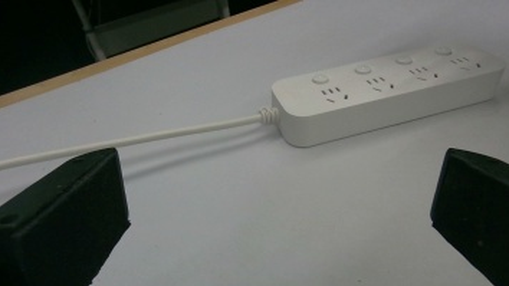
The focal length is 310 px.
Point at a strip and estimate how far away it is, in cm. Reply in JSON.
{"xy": [384, 89], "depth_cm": 26.2}
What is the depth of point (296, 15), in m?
0.520
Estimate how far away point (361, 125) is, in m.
0.265
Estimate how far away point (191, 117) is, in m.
0.320
